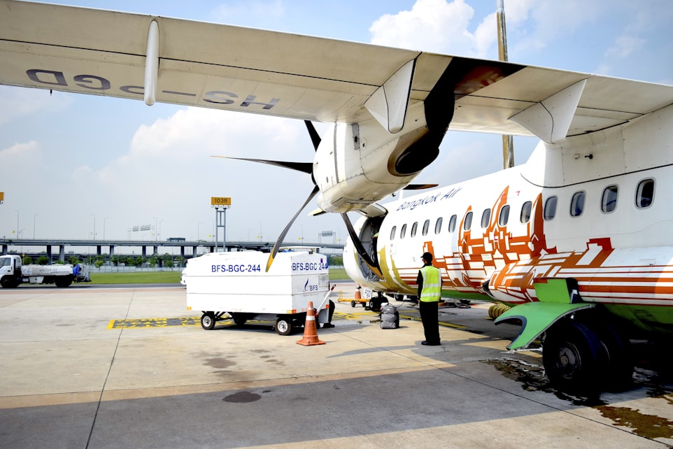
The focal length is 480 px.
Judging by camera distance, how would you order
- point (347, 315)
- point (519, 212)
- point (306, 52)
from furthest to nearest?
point (347, 315) > point (519, 212) > point (306, 52)

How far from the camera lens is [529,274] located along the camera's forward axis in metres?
7.60

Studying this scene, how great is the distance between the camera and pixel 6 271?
34.8 meters

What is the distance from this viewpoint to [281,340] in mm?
10902

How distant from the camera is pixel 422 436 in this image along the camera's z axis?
4751mm

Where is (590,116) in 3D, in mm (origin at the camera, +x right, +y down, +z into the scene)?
(3565, -1516, 6649)

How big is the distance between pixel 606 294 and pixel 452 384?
2398mm

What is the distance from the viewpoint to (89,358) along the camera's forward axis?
8.90m

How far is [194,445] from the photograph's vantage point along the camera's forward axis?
4.57 metres

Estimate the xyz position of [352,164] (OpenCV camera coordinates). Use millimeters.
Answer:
(257, -934, 7419)

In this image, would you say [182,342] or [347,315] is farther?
[347,315]

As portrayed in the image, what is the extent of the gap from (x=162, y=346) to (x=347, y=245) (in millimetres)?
7726

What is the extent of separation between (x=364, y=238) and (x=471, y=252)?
6638 millimetres

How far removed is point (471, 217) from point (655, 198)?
391 centimetres

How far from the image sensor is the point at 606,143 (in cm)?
709

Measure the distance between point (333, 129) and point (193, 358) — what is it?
494 centimetres

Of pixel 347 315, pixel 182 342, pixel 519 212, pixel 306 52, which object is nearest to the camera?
pixel 306 52

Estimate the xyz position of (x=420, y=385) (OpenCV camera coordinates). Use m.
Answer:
(1.19, 2.27, 6.72)

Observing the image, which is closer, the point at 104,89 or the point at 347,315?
the point at 104,89

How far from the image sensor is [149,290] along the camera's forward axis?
3136 centimetres

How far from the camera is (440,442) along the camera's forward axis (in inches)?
181

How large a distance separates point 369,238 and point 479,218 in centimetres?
670
